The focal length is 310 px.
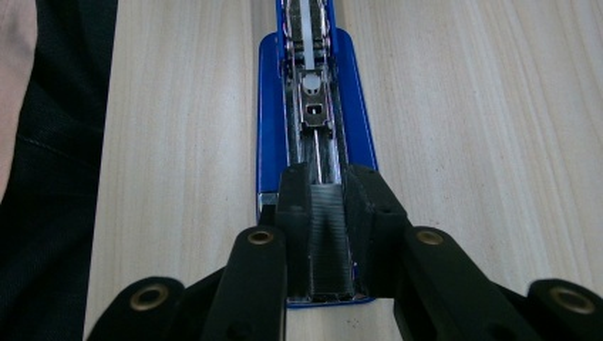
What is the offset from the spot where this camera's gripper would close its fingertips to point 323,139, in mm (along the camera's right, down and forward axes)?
(1, -20, 22)

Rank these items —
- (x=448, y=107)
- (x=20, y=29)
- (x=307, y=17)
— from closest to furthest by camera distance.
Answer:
1. (x=307, y=17)
2. (x=448, y=107)
3. (x=20, y=29)

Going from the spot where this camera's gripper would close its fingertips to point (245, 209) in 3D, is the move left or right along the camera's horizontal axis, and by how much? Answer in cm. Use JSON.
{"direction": "left", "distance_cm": 3.5}

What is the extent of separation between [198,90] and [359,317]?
136 millimetres

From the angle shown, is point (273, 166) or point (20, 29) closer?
point (273, 166)

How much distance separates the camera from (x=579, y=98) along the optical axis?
6.22 inches

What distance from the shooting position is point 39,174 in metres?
0.170

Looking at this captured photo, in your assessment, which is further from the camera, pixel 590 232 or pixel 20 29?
pixel 20 29

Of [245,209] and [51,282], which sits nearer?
[245,209]

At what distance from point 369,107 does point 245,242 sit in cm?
11.3

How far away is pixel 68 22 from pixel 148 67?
3.24 inches

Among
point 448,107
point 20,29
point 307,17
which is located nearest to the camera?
point 307,17

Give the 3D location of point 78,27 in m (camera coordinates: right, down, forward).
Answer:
(-0.144, -0.092, 0.199)

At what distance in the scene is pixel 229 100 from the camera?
0.528ft

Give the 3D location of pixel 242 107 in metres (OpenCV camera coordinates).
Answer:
(-0.030, -0.033, 0.160)

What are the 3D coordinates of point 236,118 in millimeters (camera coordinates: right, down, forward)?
(-33, -26, 158)

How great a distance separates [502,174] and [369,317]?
9.4 centimetres

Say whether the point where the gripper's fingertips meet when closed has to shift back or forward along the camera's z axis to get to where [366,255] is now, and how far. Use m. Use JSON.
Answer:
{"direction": "back", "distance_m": 0.036}

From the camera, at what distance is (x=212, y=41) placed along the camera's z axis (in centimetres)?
17.0

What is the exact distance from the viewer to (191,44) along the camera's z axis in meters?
0.169

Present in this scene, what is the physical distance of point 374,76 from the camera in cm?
16.3

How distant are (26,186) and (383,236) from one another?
0.197 meters

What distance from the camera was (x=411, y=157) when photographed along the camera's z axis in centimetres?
15.2

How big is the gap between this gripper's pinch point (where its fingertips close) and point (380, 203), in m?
0.038

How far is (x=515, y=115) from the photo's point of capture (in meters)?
0.156

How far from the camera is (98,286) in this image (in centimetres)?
14.0
